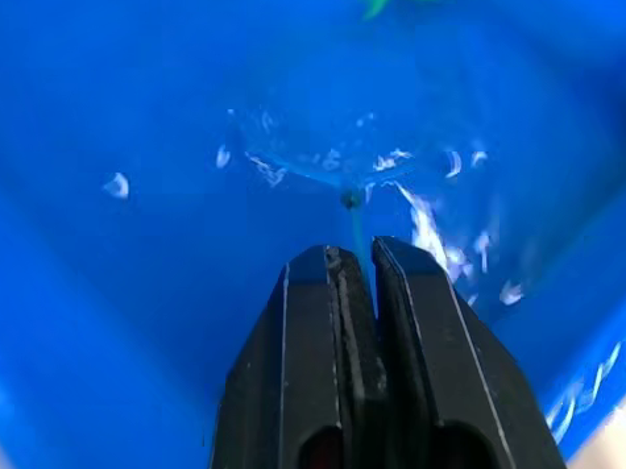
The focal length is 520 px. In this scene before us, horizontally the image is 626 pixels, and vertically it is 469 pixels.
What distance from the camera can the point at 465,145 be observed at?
157 millimetres

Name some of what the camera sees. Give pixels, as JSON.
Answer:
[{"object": "net", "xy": [356, 208]}]

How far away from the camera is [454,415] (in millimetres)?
57

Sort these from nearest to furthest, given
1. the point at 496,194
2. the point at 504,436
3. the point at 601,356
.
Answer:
the point at 504,436, the point at 601,356, the point at 496,194

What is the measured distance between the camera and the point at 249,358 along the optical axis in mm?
65

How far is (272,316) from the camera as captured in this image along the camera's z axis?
69 mm

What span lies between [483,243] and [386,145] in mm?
41

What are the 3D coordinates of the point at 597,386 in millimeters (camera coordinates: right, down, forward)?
(54, 29, 97)

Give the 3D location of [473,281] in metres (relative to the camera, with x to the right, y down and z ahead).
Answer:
(0.046, 0.013, 0.146)

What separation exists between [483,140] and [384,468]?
11.8cm

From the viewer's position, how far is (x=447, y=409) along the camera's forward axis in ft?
0.19

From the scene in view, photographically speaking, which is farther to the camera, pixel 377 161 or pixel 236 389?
pixel 377 161

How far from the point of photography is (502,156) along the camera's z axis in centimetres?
15.5

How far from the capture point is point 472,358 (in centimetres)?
6.3

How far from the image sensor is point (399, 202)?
5.97 inches

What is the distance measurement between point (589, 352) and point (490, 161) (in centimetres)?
7.3

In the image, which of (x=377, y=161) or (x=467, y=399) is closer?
(x=467, y=399)

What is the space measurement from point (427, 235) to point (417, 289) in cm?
8.1
